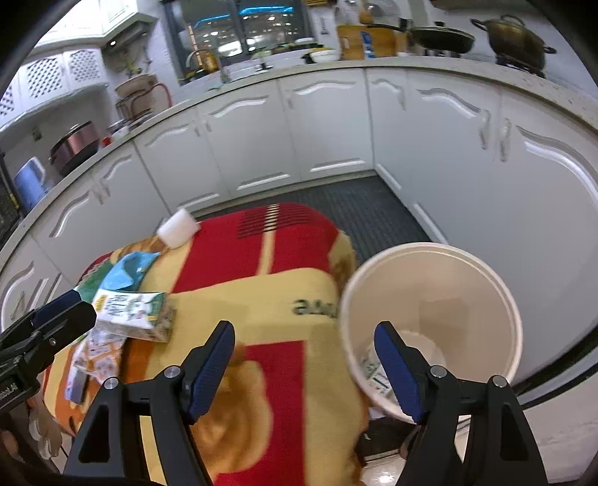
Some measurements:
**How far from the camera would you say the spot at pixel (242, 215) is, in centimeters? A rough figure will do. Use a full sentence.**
In camera coordinates, the spot at pixel (242, 215) has a depth of 35 cm.

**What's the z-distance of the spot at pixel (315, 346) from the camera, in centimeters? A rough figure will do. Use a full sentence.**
The distance between the lens and the spot at pixel (315, 346) is 19 cm.

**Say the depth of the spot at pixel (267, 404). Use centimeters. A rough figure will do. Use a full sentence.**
The depth of the spot at pixel (267, 404) is 16 cm.

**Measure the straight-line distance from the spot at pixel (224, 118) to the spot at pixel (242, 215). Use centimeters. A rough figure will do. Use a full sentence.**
The 3D distance between the spot at pixel (224, 118) and the spot at pixel (242, 215) comes to 102 cm.

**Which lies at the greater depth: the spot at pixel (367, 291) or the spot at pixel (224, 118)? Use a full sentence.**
Between the spot at pixel (367, 291) and the spot at pixel (224, 118), the more distant from the lens is the spot at pixel (224, 118).

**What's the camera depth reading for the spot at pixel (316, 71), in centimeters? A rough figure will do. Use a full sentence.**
The distance from the camera to the spot at pixel (316, 71) is 86 cm.

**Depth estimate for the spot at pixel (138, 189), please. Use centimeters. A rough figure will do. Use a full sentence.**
The z-distance from the camera to the spot at pixel (138, 189) is 104 cm.

